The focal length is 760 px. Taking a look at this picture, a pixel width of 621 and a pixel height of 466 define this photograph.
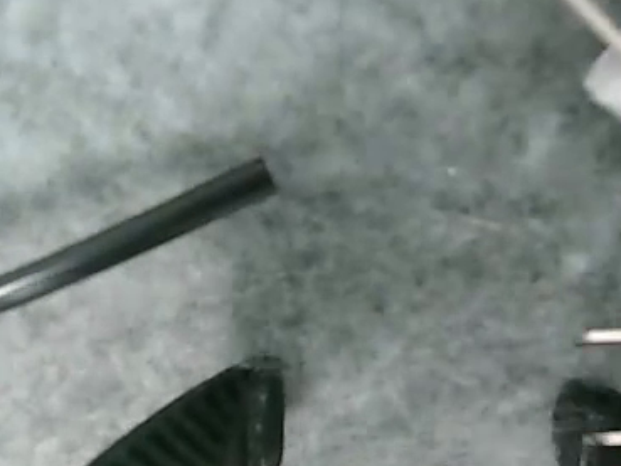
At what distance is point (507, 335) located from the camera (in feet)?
0.393

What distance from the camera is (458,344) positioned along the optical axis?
0.121m

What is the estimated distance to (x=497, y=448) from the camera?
127mm

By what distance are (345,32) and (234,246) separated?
0.036 metres

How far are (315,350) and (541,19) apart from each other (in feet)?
0.199

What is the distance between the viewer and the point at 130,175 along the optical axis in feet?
0.375

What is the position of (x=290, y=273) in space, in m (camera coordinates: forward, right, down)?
(0.119, -0.003, 0.006)

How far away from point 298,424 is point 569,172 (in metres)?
0.060

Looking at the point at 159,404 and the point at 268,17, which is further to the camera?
the point at 159,404

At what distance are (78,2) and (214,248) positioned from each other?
0.129ft

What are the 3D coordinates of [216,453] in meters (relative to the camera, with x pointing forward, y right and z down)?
(0.103, -0.013, 0.030)

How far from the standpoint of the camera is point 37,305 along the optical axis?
123mm

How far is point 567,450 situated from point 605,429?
1.1 centimetres

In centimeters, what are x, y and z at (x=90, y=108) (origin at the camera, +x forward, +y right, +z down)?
(11.1, -3.1, -1.8)

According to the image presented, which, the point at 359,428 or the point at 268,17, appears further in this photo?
the point at 359,428

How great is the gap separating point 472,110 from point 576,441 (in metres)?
0.051

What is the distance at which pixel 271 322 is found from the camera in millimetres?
122

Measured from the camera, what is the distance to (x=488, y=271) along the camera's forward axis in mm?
116

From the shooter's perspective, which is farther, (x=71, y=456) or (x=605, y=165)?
(x=71, y=456)

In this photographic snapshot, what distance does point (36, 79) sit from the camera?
0.110 meters

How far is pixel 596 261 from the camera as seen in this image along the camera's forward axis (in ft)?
0.375
